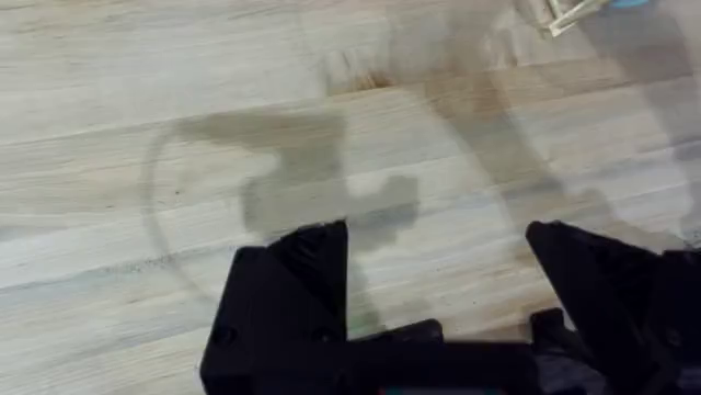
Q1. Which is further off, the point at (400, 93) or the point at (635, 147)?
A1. the point at (635, 147)

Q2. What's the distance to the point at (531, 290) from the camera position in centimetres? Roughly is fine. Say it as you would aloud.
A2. fifty-three centimetres

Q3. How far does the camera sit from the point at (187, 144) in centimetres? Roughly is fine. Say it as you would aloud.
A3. forty-two centimetres

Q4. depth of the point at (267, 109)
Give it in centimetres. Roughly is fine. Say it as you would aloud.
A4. forty-three centimetres

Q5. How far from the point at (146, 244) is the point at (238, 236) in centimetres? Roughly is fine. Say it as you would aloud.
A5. nine centimetres

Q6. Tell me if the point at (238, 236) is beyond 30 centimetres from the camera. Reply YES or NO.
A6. YES

